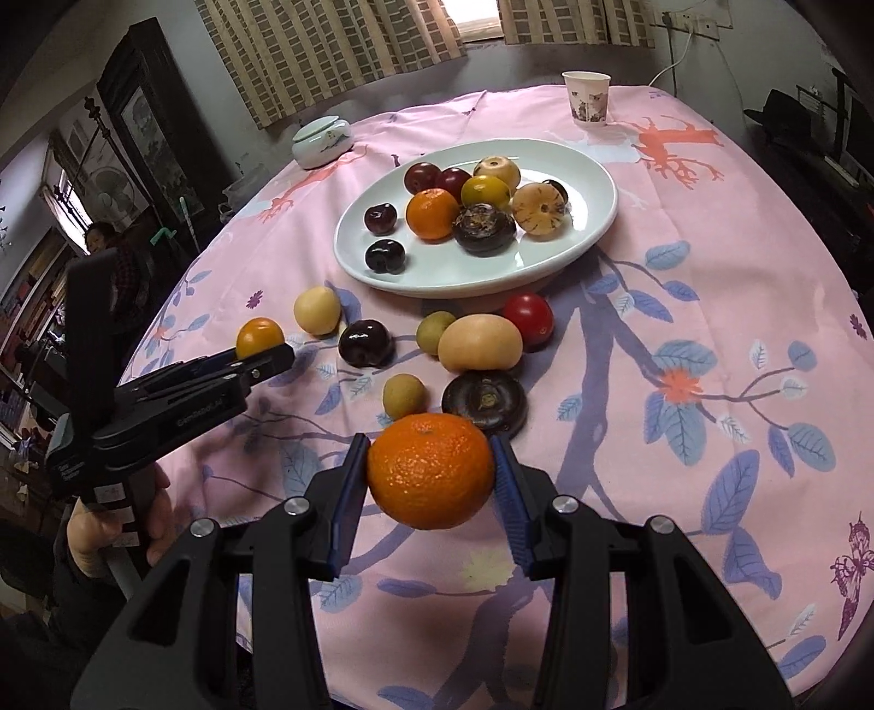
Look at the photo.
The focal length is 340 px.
Find the true width of the dark fruit at (365, 343). I need it in mm.
Around 37 millimeters.
Which is farther away in this picture, the oval white plate or the dark fruit at (365, 343)?
The oval white plate.
Which sits in front relative to the camera, the pebbled mandarin at (429, 464) or the paper cup?
The pebbled mandarin.
